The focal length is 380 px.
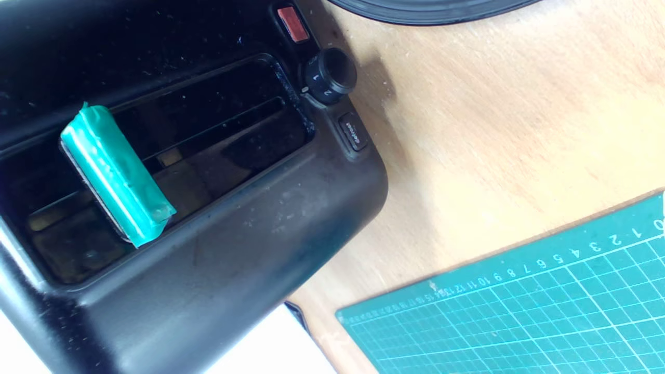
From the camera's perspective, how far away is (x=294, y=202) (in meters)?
0.226

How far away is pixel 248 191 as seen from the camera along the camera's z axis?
205 mm

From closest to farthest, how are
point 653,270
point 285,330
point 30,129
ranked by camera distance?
point 30,129
point 653,270
point 285,330

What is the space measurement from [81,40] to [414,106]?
207mm

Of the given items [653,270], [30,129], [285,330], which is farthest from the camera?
[285,330]

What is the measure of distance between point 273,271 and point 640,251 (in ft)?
0.690

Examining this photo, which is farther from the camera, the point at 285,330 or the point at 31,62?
the point at 285,330

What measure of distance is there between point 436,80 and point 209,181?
0.543ft

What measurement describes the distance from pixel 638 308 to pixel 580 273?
37 mm

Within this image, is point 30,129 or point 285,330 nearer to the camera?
point 30,129

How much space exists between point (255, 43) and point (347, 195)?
11.0cm

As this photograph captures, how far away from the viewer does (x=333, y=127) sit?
25.8 centimetres

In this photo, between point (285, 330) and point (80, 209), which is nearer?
point (80, 209)

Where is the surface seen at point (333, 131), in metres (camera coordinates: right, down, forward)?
(0.008, -0.043, 0.258)

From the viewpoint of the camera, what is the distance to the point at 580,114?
213 millimetres

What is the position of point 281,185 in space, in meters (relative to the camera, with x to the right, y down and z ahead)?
(-0.023, -0.006, 0.221)

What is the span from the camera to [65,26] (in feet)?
0.578

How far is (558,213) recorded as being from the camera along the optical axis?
0.805 ft

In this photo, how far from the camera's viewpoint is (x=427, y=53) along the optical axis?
0.258m

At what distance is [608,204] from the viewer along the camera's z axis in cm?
22.3

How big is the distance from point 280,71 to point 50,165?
0.454 ft

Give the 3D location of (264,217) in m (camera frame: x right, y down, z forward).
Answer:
(-0.031, 0.012, 0.211)

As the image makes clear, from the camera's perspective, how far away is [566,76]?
0.210m
